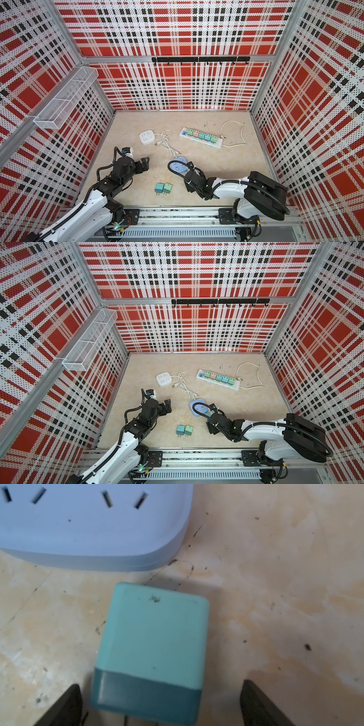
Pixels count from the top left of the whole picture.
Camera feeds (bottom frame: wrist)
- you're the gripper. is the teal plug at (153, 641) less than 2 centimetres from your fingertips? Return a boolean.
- False
